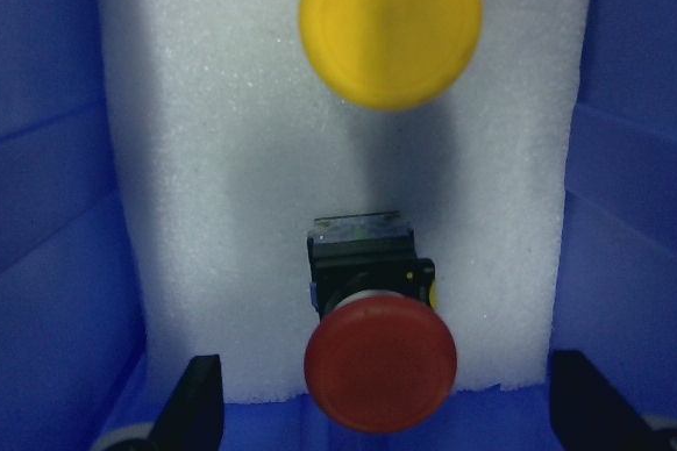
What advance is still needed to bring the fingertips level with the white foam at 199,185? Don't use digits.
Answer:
Four centimetres.
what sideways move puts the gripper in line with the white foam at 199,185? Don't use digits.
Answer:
Six centimetres left.
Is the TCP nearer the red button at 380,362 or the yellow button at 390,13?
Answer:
The red button.
